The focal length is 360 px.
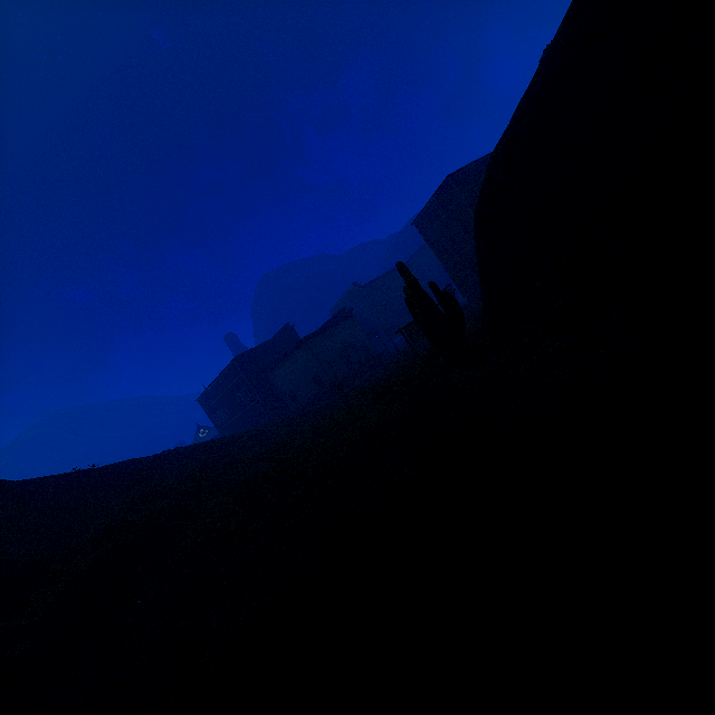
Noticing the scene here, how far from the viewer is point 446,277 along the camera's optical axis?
75.8 m

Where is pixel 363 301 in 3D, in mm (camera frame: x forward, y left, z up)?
(61125, -1051, 9646)

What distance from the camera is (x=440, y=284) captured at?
254ft

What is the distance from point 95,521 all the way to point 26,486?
6.49 meters

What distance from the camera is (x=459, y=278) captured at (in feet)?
129

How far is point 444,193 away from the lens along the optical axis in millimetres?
34250

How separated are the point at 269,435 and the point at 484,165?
1247 inches

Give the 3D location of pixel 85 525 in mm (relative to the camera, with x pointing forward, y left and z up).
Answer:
(19266, 14660, -9061)

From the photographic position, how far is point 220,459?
84.0ft

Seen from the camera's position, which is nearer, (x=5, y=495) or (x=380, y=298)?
(x=5, y=495)

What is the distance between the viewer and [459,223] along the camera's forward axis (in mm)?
34750

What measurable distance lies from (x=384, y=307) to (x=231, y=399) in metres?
31.7

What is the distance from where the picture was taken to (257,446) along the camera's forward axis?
2805 centimetres

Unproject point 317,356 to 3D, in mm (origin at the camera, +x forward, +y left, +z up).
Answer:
(41625, 4618, 65)

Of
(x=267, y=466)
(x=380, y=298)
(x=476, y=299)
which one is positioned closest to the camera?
(x=267, y=466)

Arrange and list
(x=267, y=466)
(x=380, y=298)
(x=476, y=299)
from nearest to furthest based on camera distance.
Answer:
(x=267, y=466), (x=476, y=299), (x=380, y=298)

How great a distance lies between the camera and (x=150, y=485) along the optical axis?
2300cm

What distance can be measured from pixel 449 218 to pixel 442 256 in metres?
4.80

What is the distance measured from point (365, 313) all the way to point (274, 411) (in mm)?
24358

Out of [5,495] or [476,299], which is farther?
[476,299]

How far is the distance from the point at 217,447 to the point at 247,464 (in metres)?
7.88

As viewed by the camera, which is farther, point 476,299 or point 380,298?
point 380,298

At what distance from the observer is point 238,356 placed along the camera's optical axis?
48.4 m
